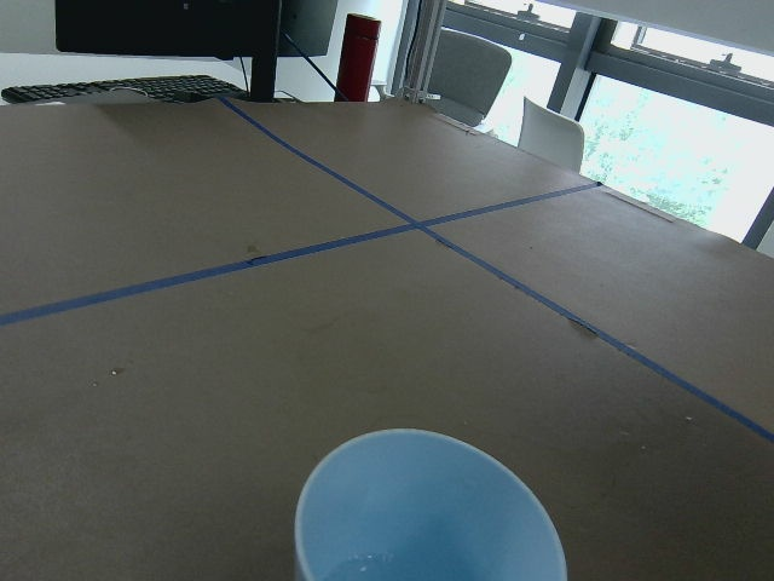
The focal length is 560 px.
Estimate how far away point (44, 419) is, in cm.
26.9
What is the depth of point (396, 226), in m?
0.55
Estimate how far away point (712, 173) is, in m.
2.00
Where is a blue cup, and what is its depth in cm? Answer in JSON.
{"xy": [402, 505], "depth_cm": 20.0}
